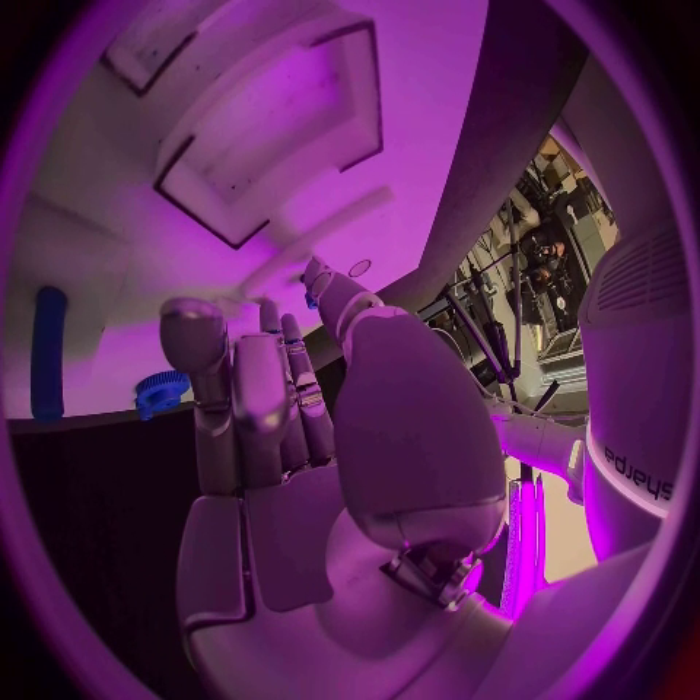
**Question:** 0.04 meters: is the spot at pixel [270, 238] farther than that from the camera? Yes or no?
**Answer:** yes

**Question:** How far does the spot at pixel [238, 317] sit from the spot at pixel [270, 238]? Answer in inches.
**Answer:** approximately 2.6 inches

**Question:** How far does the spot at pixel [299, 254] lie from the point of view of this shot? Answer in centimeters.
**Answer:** approximately 11.3 centimeters

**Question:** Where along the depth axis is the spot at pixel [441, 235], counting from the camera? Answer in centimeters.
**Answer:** approximately 20.2 centimeters

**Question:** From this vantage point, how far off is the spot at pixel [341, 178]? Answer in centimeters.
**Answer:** approximately 8.4 centimeters

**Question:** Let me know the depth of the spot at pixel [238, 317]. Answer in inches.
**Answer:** approximately 5.5 inches

